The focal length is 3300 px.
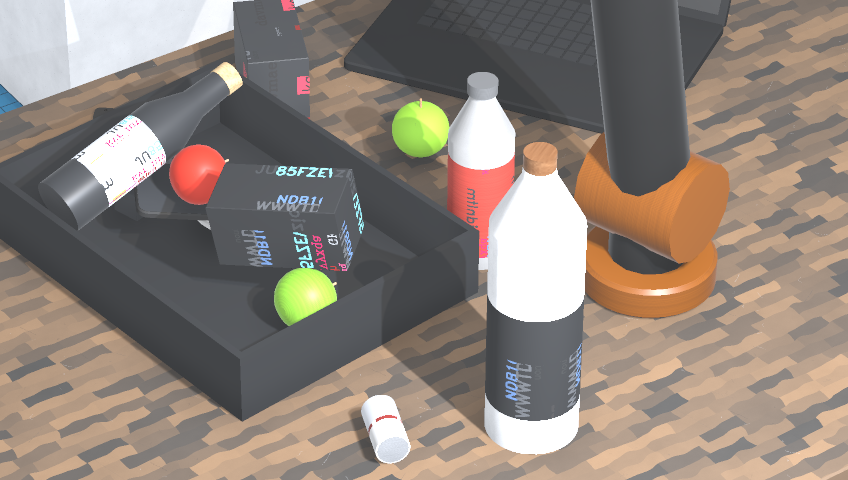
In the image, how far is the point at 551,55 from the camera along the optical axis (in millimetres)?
3562

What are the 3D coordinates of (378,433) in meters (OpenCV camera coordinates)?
(-0.042, 0.178, 3.028)

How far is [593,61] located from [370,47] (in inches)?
9.53

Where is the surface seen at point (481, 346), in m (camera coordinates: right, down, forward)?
(0.055, 0.103, 3.178)

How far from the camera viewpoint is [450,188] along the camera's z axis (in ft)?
10.631

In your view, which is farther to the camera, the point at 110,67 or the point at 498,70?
the point at 110,67

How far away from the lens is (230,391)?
121.21 inches

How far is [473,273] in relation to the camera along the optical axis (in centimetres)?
322.7

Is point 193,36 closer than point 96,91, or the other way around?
point 96,91

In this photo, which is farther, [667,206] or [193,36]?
[193,36]

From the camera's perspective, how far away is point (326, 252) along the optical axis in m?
3.156

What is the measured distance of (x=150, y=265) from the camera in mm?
3274

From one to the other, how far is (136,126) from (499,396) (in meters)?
0.492

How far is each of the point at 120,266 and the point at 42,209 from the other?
124 mm

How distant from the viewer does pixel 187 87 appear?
11.202 ft

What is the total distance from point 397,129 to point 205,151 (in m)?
0.248

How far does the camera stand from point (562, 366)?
299.8 centimetres
